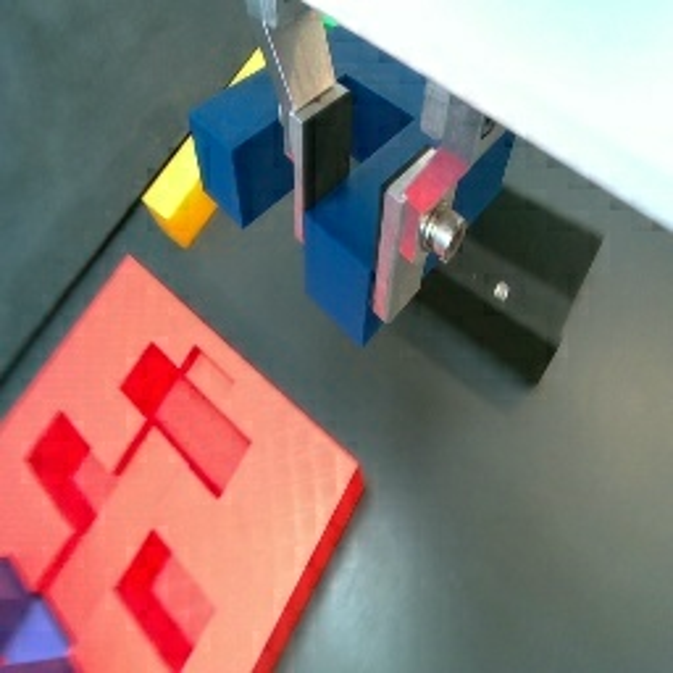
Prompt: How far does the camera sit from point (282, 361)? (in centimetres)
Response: 34.1

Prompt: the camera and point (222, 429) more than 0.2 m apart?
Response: Yes

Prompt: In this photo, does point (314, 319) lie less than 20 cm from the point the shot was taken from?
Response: No

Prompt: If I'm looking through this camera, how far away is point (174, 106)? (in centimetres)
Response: 43.6

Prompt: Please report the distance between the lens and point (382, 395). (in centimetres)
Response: 31.7

